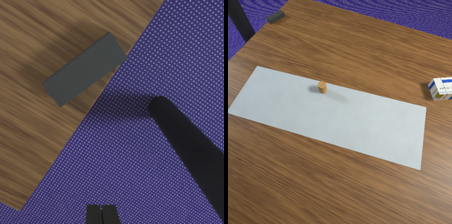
(1) In terms of distance from the camera, does the block located at column 84, row 69 exceed the surface at column 216, row 163? (yes/no)
Solution: No.
(2) Distance from the surface at column 180, row 33 to the block located at column 84, row 69? Answer in meters. No need to be exact.
Solution: 0.78
(3) Range to the surface at column 115, row 126? Answer in meters. No need to be exact.
Solution: 1.03
(4) Which is nearer to the camera, would you say: the surface at column 174, row 187 or the surface at column 180, row 33?
Solution: surface at column 180, row 33
